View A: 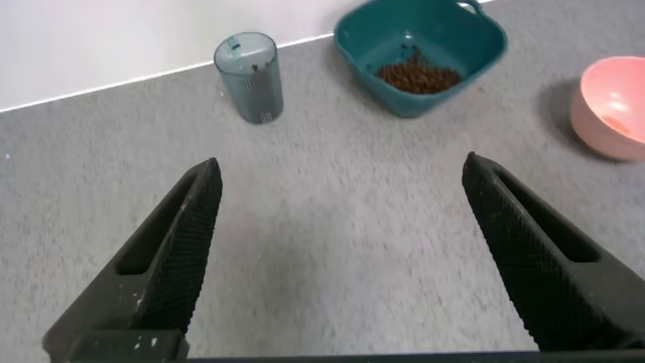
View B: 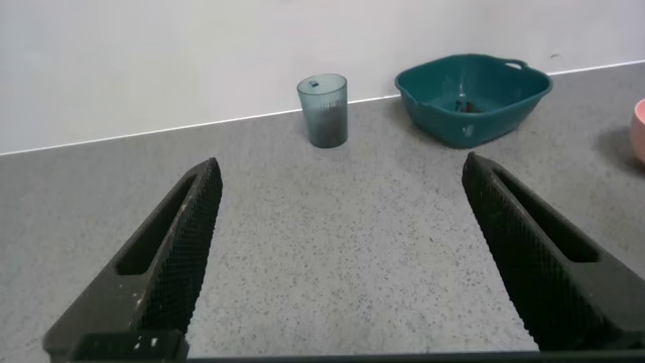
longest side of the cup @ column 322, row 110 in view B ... 0.130 m
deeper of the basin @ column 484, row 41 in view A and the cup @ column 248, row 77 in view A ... The basin
